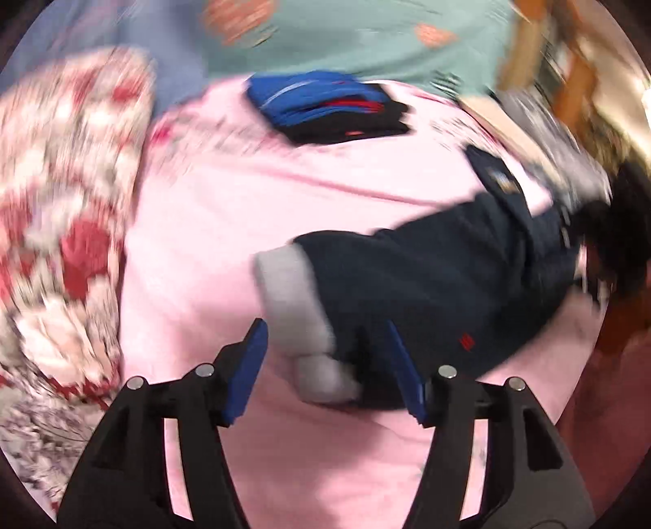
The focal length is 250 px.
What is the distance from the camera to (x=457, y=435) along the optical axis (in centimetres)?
4.4

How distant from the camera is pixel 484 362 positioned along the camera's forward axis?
163 mm

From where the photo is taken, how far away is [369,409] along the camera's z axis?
0.460 feet

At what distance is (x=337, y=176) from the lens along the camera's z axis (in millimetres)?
316

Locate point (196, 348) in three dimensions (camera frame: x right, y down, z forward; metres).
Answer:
(-0.097, 0.068, 0.162)

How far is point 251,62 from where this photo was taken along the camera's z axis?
0.45m

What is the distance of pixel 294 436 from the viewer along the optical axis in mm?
128

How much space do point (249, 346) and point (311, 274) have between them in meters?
0.08

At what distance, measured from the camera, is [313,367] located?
0.450 feet

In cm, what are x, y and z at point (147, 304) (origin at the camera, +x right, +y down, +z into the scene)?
(-15.3, 4.0, 17.4)

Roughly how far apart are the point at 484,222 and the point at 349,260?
0.20 metres

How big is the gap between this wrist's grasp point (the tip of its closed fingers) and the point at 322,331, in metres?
0.02

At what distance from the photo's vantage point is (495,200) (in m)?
0.30

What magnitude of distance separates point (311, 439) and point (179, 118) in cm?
50.8

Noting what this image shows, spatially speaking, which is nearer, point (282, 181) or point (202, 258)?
point (202, 258)

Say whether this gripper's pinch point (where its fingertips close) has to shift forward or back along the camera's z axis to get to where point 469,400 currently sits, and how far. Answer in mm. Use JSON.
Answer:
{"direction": "back", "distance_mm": 75}

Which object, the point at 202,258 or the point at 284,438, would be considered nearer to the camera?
the point at 284,438

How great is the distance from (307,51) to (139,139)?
1.497 feet

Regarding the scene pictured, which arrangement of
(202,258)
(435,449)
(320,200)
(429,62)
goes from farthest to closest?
(429,62)
(320,200)
(202,258)
(435,449)

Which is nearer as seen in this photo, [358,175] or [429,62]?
[358,175]

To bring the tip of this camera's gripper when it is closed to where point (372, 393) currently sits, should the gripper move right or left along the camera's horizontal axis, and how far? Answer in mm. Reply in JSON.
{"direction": "right", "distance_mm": 27}

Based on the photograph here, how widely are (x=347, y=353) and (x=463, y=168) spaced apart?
434 mm

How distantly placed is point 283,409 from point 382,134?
0.45m

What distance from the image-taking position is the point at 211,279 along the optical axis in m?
0.20

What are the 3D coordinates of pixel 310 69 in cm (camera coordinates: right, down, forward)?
(-3.8, -48.1, 50.5)

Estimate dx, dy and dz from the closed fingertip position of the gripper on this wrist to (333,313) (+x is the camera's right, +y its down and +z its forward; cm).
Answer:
(0.5, -0.1, 1.9)

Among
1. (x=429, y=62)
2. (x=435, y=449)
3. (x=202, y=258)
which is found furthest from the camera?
(x=429, y=62)
